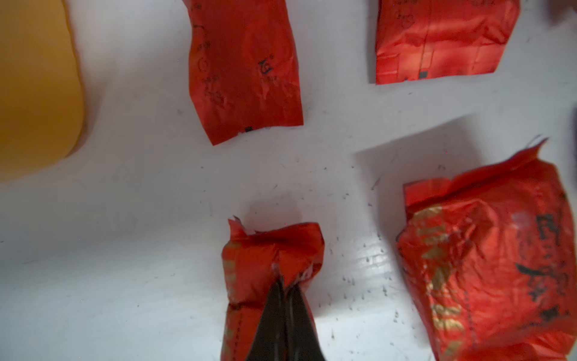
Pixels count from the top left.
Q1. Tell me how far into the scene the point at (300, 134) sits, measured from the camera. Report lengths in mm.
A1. 112

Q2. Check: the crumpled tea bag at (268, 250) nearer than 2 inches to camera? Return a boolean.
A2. False

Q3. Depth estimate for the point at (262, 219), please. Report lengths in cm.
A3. 11.9

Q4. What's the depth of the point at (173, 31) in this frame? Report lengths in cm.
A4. 12.0

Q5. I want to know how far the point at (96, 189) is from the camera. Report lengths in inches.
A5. 5.3

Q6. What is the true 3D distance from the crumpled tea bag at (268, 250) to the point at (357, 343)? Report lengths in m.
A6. 0.079

